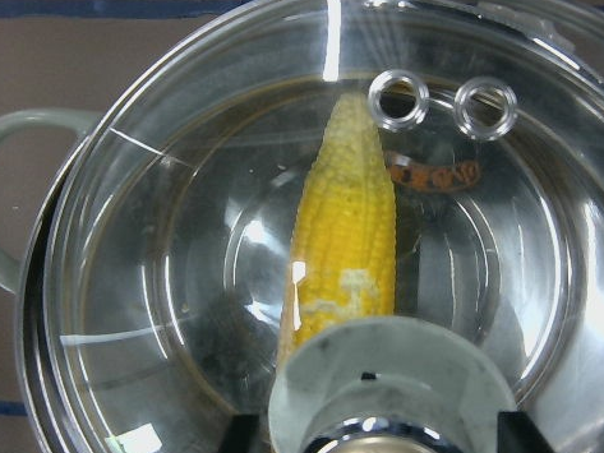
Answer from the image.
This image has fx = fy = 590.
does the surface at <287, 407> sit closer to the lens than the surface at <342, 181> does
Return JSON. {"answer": true}
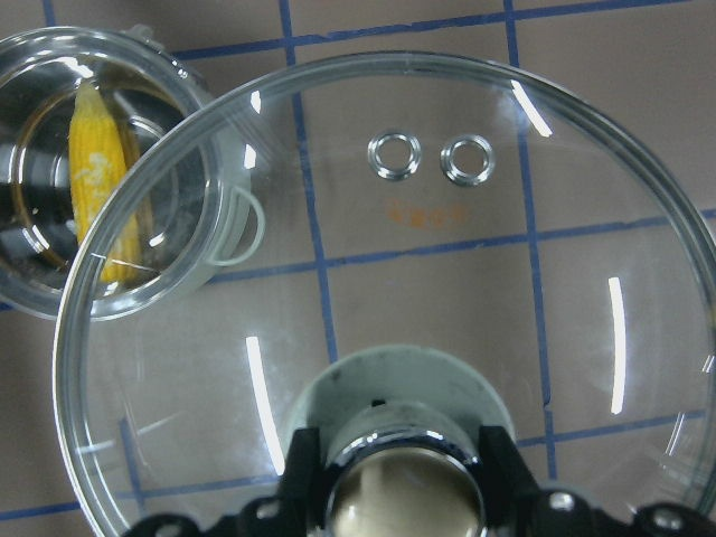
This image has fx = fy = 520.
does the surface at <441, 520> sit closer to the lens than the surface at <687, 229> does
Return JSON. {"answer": true}
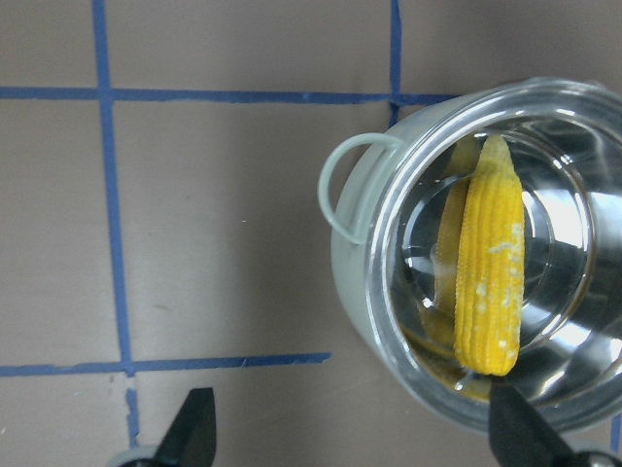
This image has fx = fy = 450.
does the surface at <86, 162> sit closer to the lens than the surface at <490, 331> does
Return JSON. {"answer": false}
